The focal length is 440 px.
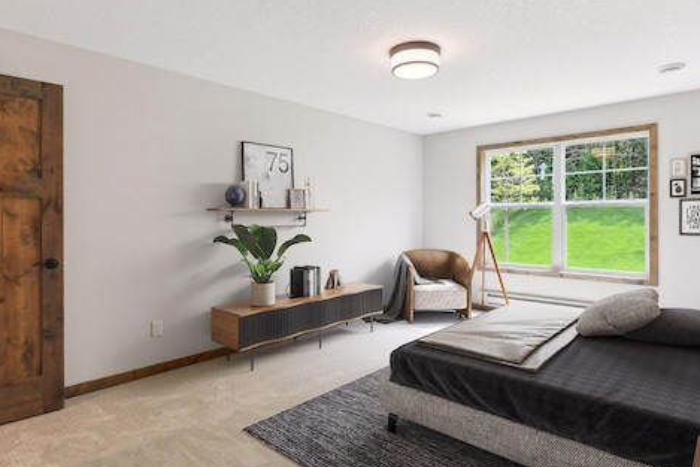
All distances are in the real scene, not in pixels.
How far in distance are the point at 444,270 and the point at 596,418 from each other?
396 centimetres

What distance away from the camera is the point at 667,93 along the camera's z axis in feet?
14.0

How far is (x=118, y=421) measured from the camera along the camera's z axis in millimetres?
2807

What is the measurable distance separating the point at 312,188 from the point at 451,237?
2314 millimetres

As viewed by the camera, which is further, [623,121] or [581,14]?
[623,121]

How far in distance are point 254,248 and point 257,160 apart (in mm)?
971

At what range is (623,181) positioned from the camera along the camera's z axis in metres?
4.75

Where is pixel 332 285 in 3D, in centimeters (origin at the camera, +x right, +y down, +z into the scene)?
(-19, 55, 472)

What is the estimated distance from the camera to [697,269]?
421cm

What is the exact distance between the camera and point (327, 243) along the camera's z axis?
5.01 m

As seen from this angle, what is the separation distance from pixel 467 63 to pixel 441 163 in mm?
2814

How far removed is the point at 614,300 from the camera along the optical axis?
2906 mm

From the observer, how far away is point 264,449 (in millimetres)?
2451

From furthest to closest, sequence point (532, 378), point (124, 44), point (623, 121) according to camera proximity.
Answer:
1. point (623, 121)
2. point (124, 44)
3. point (532, 378)

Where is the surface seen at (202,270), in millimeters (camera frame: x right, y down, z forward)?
(-1303, 324, 3902)

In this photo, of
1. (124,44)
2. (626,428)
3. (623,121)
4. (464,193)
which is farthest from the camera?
(464,193)

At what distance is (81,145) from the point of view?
125 inches

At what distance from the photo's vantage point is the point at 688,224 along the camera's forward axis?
4232 millimetres

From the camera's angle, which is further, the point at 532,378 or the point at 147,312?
the point at 147,312

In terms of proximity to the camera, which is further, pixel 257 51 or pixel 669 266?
pixel 669 266

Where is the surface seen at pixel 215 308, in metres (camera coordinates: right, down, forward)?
(-1.15, 0.64, 3.81)

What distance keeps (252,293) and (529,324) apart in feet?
7.36

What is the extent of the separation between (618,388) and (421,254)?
153 inches
